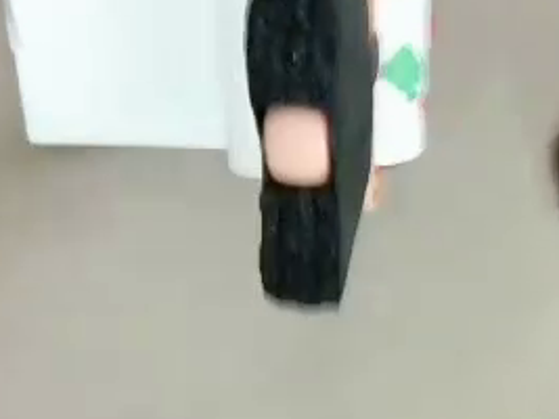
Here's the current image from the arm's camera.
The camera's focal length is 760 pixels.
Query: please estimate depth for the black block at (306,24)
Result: 12.6 cm.
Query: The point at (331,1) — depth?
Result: 12.4 cm.
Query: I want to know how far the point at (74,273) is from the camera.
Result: 31.4 cm.
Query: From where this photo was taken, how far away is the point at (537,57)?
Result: 41.0 cm.
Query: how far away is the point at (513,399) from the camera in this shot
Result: 52.7 cm.
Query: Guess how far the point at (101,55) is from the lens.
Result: 25.8 cm.
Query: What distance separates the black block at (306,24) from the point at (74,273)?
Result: 21.7 cm.
